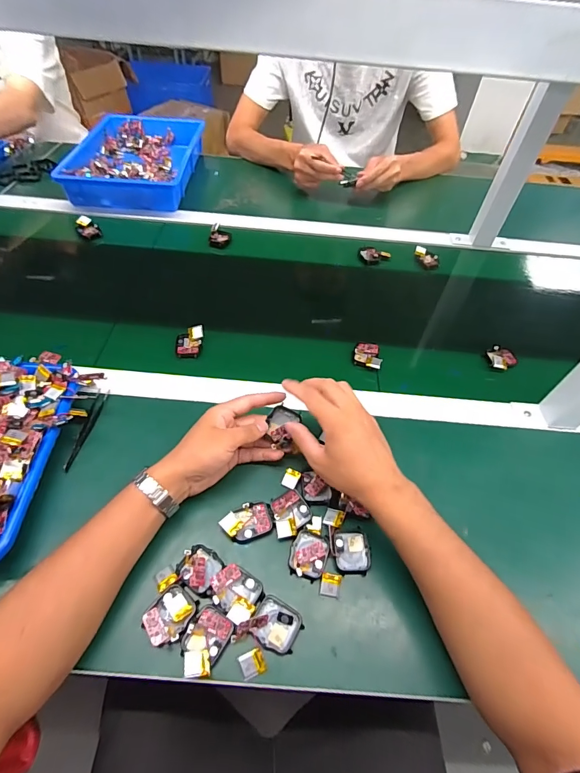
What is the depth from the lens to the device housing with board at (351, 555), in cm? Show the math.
Opposite edges: (351, 532), (351, 574)
Physical span across the view ≈ 4.6 cm
Span in pixels = 574 - 532 = 42 px
Focal length ≈ 390 px
Depth = focal length * physical span / span in pixels = 390 * 4.6 / 42 = 42.7 cm
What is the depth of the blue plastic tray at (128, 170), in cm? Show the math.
Opposite edges: (58, 164), (193, 173)
Physical span across the view ≈ 31.2 cm
Span in pixels = sqrt((193 - 58)^2 + (173 - 164)^2) = 135 px
Depth = focal length * physical span / span in pixels = 390 * 31.2 / 135 = 90.1 cm
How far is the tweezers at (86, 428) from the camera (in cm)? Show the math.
Opposite edges: (104, 393), (64, 472)
Physical span across the view ≈ 11.2 cm
Span in pixels = sqrt((104 - 64)^2 + (472 - 393)^2) = 89 px
Depth = focal length * physical span / span in pixels = 390 * 11.2 / 89 = 49.1 cm
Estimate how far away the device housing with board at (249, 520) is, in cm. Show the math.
Opposite edges: (221, 529), (271, 512)
Physical span across the view ≈ 5.8 cm
Span in pixels = sqrt((271 - 221)^2 + (529 - 512)^2) = 53 px
Depth = focal length * physical span / span in pixels = 390 * 5.8 / 53 = 42.7 cm
